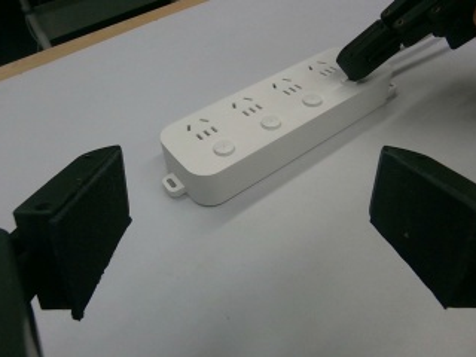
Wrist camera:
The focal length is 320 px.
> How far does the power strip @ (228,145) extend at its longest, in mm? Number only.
213
